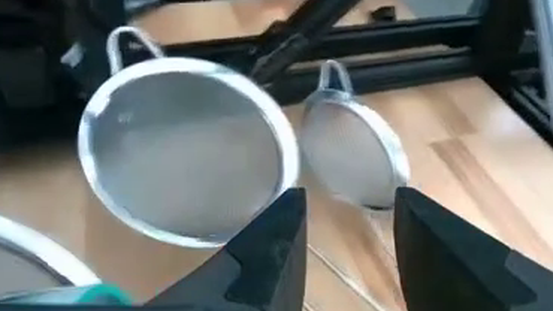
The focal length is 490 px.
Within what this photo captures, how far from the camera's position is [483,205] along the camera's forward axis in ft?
1.003

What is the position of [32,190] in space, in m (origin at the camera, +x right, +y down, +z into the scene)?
(-0.143, 0.020, 0.293)

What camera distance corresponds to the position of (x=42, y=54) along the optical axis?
0.287 meters

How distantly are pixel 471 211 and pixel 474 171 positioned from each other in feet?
0.124

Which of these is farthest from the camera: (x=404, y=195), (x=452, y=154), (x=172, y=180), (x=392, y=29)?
(x=392, y=29)

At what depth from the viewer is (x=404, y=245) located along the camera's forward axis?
96mm

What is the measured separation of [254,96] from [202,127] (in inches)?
1.40

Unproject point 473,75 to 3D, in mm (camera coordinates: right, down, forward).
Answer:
(172, -70, 409)

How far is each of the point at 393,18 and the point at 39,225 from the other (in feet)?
1.080

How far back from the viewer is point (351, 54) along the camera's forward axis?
0.397 meters

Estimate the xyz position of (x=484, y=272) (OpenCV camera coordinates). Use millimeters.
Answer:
(29, 16, 67)

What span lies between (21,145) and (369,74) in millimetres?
249

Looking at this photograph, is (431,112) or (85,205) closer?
(85,205)

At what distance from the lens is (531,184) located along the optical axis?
0.322m

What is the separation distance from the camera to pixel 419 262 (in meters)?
0.087

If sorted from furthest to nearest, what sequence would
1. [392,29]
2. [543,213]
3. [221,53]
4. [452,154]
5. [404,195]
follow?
1. [392,29]
2. [221,53]
3. [452,154]
4. [543,213]
5. [404,195]

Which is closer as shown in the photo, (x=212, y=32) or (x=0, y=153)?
(x=0, y=153)

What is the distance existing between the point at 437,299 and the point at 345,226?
208 millimetres

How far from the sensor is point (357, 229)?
285 millimetres

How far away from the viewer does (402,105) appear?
0.373 m

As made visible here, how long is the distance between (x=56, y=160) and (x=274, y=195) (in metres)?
0.143

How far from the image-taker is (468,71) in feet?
1.340
